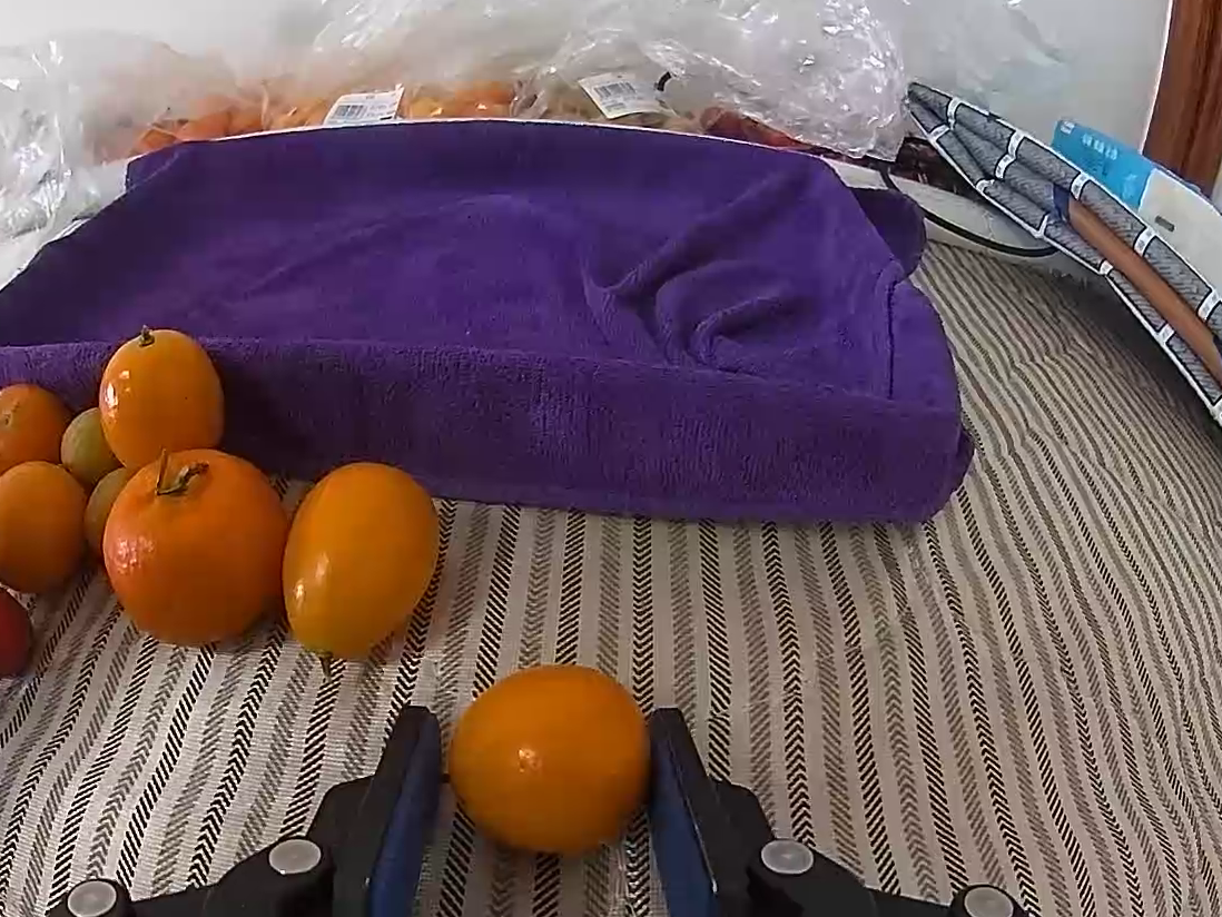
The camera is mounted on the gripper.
The z-distance from the camera to the striped bed cover is 13 cm.
The span of the smooth orange at (x=548, y=762) from edge to edge is 3 cm.
From the viewpoint of this photo, the purple towel is 20 cm away.
The smooth orange at (x=548, y=762) has a depth from the camera of 10 cm.
